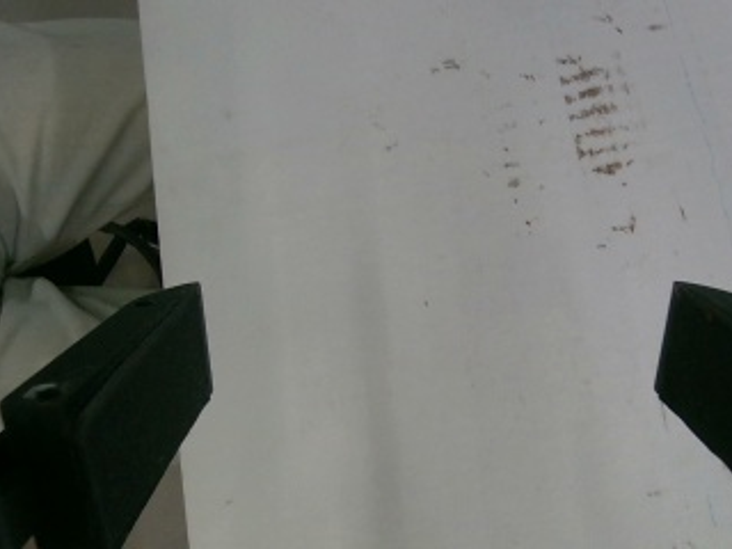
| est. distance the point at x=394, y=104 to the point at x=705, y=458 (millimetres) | 244 |
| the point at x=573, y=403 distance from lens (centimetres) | 25 |
